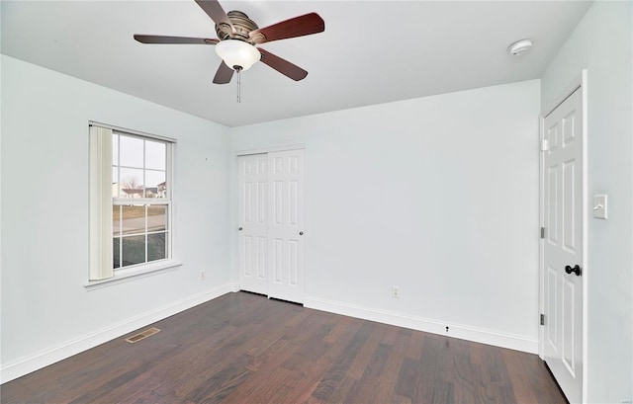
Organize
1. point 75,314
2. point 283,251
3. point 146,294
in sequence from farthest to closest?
1. point 283,251
2. point 146,294
3. point 75,314

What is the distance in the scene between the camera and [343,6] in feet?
5.15

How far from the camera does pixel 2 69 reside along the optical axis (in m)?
2.10

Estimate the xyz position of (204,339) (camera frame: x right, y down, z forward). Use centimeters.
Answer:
(-115, 141, 275)

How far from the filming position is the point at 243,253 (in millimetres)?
4207

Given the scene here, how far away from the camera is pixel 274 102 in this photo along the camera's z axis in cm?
310

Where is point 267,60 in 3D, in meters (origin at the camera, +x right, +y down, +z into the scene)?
(-0.31, -0.90, 1.70)

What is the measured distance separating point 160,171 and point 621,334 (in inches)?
163

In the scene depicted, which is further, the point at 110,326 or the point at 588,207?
the point at 110,326

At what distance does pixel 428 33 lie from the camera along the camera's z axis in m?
1.82

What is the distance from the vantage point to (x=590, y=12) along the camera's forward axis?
1538 mm

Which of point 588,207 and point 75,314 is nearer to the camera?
point 588,207

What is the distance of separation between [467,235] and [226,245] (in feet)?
10.8

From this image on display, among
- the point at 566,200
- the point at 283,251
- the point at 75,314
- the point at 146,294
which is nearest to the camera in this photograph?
the point at 566,200

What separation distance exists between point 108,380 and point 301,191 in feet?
8.63

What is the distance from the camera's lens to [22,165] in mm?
2199

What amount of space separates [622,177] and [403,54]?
1532 millimetres

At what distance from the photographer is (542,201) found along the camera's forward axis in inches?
94.5

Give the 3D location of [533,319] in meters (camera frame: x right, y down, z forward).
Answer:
(2.02, 1.09, 2.48)

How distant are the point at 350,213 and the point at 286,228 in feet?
3.29

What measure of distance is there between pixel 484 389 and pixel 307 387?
1.33 m

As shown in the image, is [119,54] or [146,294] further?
[146,294]

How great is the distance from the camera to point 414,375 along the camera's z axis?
7.13ft
